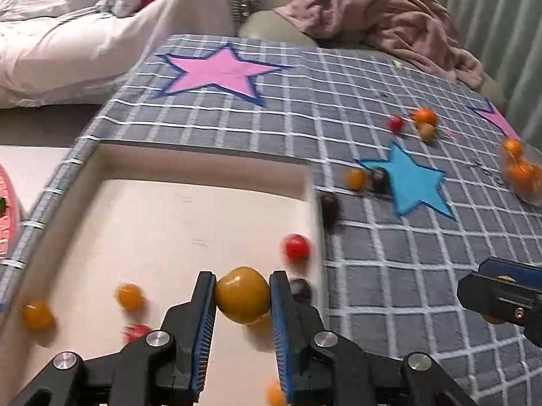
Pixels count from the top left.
What would you say the width of the yellow fruit located at (241, 291) is, in millimeters?

Something like 20 millimeters.

Which one's nearer, the small orange located at (130, 298) or the yellow fruit located at (241, 291)?

The yellow fruit, by the look of it.

